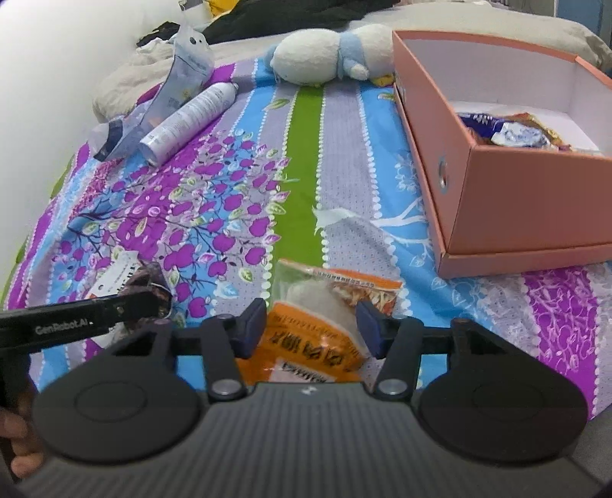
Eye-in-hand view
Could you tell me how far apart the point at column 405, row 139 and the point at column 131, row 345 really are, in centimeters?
34.1
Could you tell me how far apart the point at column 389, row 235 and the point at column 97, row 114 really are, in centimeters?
106.2
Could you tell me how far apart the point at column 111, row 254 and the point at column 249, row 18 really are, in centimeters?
70.9
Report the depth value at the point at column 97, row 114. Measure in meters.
0.736
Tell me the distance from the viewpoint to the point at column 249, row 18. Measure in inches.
24.0
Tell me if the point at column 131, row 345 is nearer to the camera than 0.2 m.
yes
